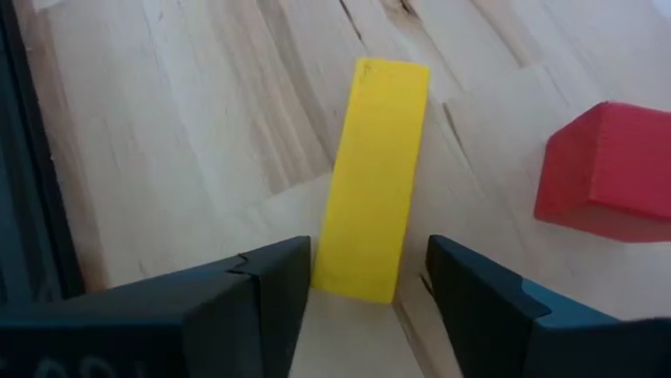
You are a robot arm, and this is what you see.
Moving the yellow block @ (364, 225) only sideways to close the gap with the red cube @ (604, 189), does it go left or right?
right

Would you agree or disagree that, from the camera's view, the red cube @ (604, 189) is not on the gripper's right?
disagree

